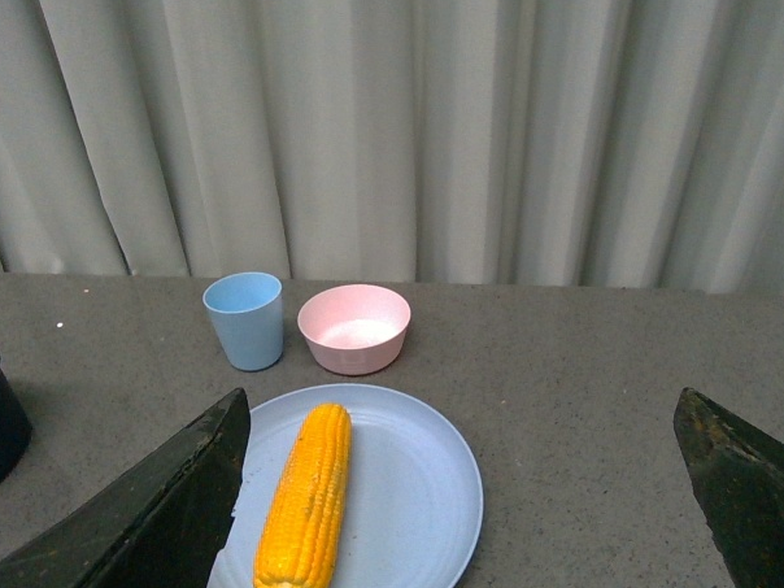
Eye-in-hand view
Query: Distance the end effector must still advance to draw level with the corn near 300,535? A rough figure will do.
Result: 5 in or so.
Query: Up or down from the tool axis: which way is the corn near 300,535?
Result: It's down in the gripper's frame.
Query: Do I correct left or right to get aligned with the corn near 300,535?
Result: My answer: left.
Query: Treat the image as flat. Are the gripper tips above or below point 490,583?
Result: In the image, the gripper tips are above point 490,583.
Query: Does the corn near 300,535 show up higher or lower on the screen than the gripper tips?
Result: In the photo, the corn near 300,535 appears lower than the gripper tips.
